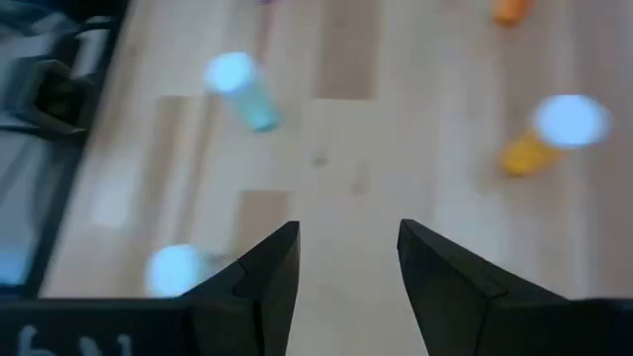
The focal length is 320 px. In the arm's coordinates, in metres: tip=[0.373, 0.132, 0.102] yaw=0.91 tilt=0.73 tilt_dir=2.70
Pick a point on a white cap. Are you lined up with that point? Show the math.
White cap: pixel (572, 117)
Going straight down, the gripper lands at: (369, 263)
Gap right in the picture ≈ 0.100 m
Gap up in the picture ≈ 0.059 m
Picture right, in the arm's axes = (cos(yaw), sin(yaw)) = (cos(0.91), sin(0.91)) = (0.614, 0.790)
Picture up, in the arm's axes = (-sin(yaw), cos(yaw)) = (-0.790, 0.614)
Move = gap right * picture right + gap up * picture up = 0.100 * (0.614, 0.790) + 0.059 * (-0.790, 0.614) = (0.015, 0.115) m
New position = tip + move = (0.373, 0.132) + (0.015, 0.115) = (0.388, 0.247) m
Length of the move = sqrt(0.015^2 + 0.115^2) = 0.116 m
Lined up (within 0.02 m)? 0.116 >= 0.02, so no
